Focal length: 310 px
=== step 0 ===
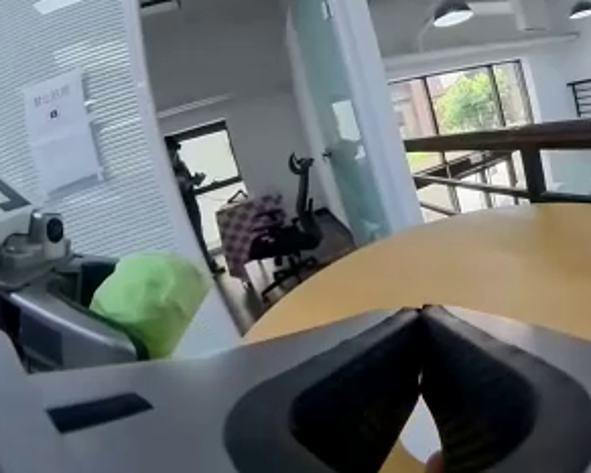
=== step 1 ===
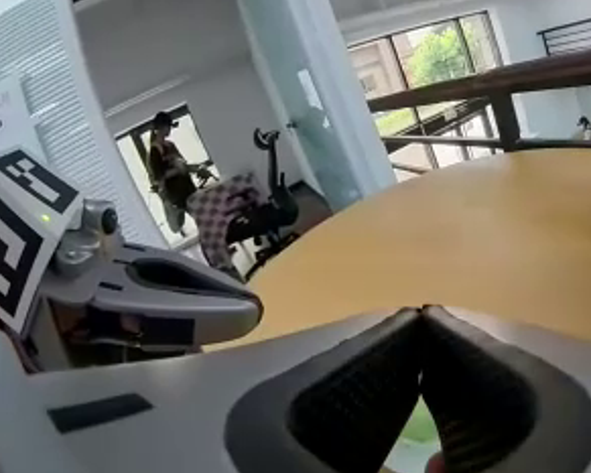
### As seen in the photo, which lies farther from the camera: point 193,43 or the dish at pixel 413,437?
Point 193,43.

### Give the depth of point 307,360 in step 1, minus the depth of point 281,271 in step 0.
-281 centimeters.

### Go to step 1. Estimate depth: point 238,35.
364 centimeters.

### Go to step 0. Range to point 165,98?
393 centimeters.

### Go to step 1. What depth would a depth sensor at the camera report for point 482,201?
56 centimeters.

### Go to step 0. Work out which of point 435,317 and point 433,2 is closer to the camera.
Point 435,317.

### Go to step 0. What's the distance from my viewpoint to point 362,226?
204 centimeters.

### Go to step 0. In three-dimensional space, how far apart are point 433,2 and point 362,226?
415 centimeters.

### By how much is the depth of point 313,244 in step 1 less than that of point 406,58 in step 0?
300 centimeters.

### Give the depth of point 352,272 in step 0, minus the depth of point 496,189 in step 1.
28 centimeters.

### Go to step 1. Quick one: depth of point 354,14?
363 centimeters.

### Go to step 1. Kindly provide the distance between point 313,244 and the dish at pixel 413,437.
57 centimeters.

